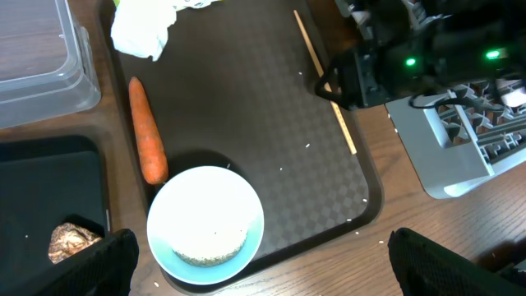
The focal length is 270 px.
(1) Edge to edge, how wide is the orange carrot at (152, 157)? (in centimetres) Leave out the unit.
Solution: 2.4
(2) What is the depth value of the brown serving tray at (243, 120)? (in centimetres) Leave out the unit.
Solution: 36.2
(3) What depth does the camera see the white tissue at (145, 16) at? (in centimetres) Leave out the unit.
Solution: 33.9
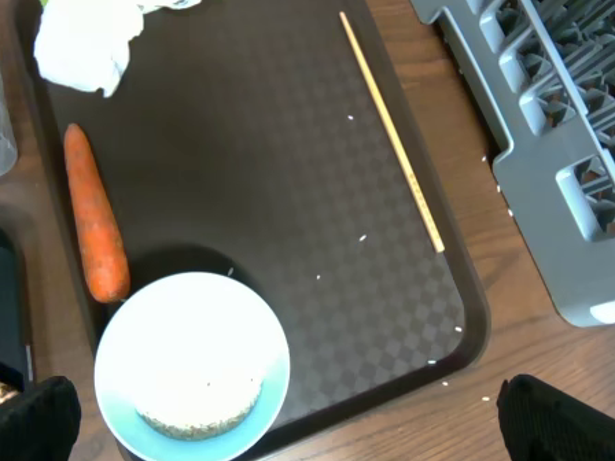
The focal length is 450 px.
(4) What is the depth value of the orange carrot at (103, 257)? (in centimetres) Leave out the unit.
Solution: 30.1
(5) What depth does the camera see the brown serving tray at (253, 179) at? (in centimetres) Leave out the unit.
Solution: 36.4
